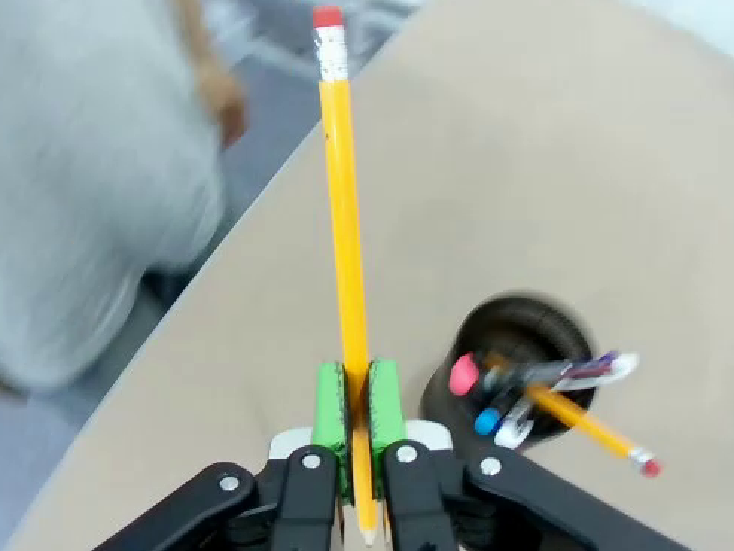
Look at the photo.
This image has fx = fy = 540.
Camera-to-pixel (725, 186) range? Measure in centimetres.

46.8 centimetres

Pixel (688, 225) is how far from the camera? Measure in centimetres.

44.1 centimetres

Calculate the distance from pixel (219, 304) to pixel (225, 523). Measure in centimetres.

29.7 centimetres

